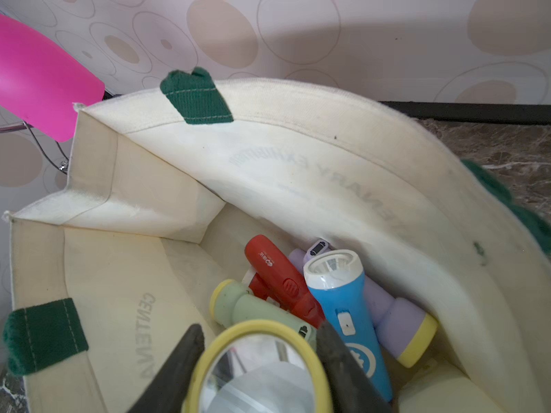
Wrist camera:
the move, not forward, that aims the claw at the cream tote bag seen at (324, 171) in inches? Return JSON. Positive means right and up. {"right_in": 1.6, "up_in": 1.5}
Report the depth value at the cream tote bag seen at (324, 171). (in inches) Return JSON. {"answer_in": 6.1}
